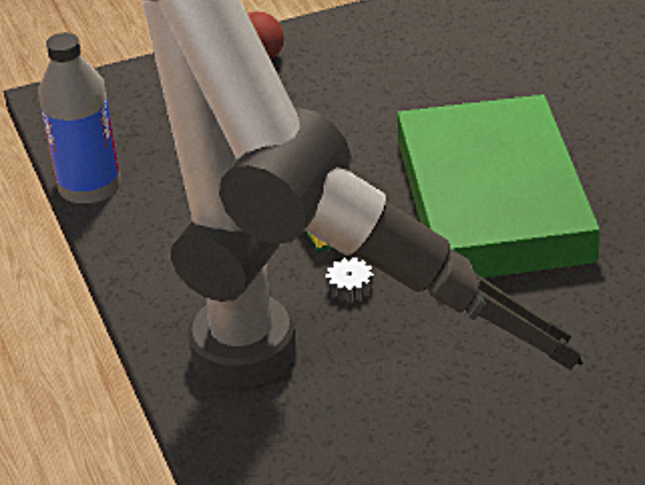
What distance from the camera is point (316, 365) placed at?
1396 mm

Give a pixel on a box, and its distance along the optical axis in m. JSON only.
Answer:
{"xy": [499, 186], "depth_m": 1.506}

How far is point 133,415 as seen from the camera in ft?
8.01

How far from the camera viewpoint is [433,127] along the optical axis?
5.192 feet

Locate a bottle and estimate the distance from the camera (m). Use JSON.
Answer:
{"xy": [77, 123], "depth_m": 1.526}

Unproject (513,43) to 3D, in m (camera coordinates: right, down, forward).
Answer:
(0.213, -0.222, 1.764)

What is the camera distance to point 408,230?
117.4cm

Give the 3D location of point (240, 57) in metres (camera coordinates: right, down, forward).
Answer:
(-0.058, -0.131, 1.139)

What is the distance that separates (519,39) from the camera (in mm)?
1770

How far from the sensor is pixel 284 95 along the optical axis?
1.16m

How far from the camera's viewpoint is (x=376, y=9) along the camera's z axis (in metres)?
1.83

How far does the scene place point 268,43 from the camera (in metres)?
1.72
